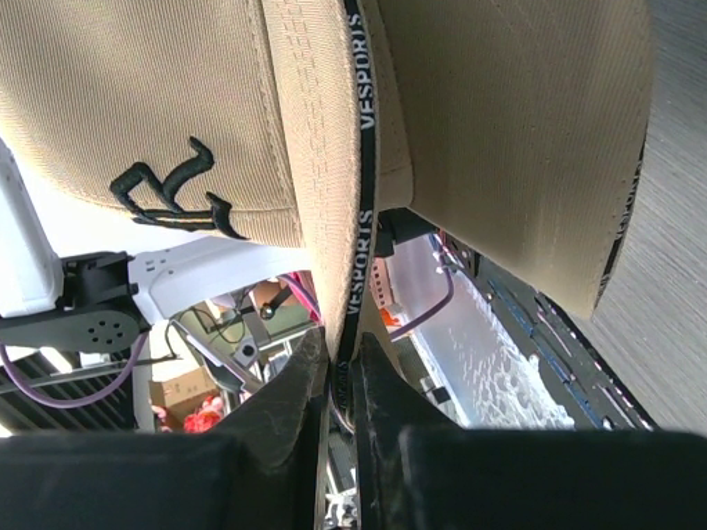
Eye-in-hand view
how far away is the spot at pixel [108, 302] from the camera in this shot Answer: 523mm
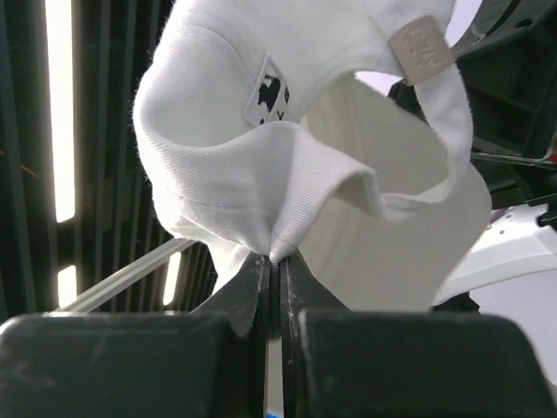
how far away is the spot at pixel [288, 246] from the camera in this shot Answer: 119mm
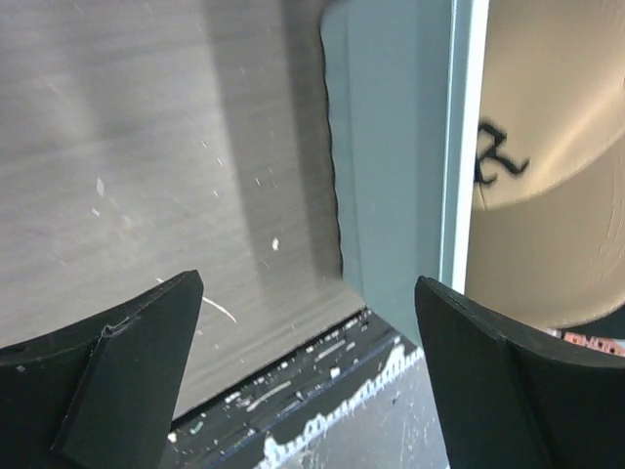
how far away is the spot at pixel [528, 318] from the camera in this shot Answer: 238mm
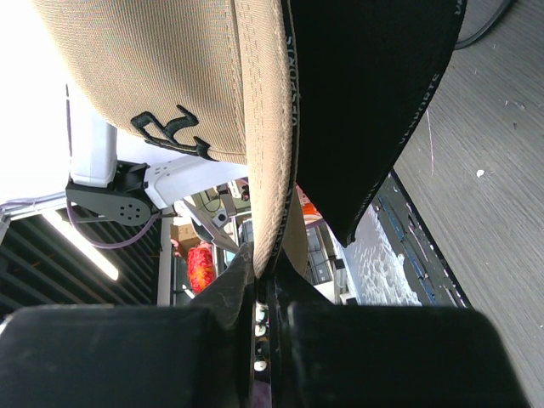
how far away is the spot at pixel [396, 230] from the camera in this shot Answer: 439mm
